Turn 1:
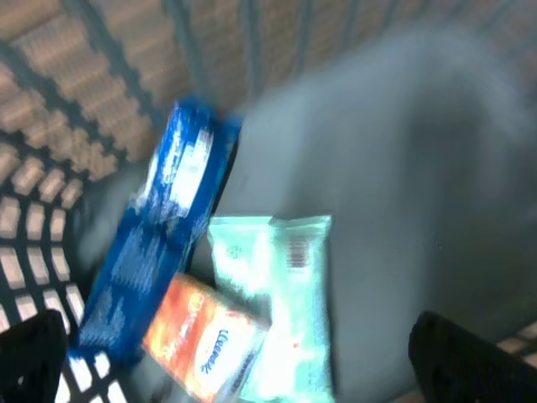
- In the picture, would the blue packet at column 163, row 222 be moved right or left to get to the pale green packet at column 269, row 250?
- right
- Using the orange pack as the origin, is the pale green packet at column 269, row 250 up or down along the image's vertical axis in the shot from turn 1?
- up
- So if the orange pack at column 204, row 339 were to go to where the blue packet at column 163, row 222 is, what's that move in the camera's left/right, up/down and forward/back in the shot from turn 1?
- 3.3 cm left, 6.7 cm up, 4.6 cm forward
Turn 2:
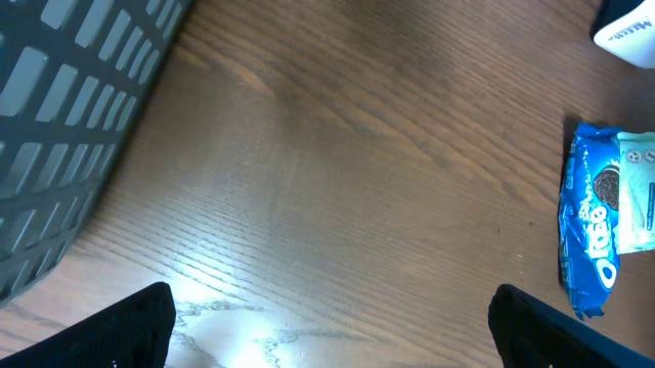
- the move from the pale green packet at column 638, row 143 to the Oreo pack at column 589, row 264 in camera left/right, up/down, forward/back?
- 5.1 cm left, 12.5 cm down, 0.2 cm back
